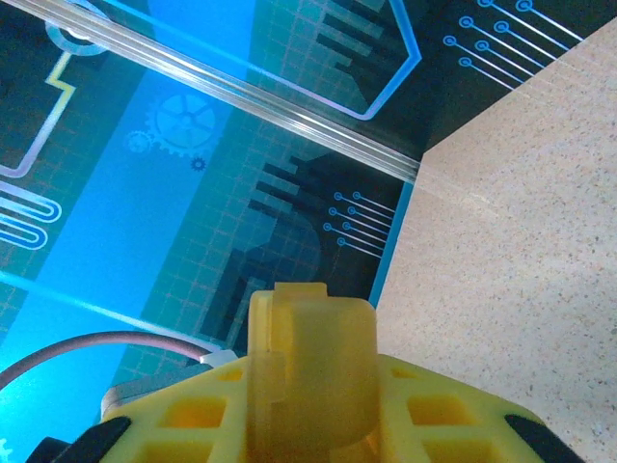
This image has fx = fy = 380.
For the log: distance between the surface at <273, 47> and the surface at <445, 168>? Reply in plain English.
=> About 372 mm apart.
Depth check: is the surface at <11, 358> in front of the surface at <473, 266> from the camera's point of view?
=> Nope
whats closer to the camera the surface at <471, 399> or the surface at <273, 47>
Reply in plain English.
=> That's the surface at <471, 399>.
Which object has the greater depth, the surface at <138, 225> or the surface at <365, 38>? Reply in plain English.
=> It would be the surface at <138, 225>.
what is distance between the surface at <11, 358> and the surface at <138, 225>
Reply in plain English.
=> approx 302 mm
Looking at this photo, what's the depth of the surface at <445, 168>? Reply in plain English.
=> Maybe 671 mm.
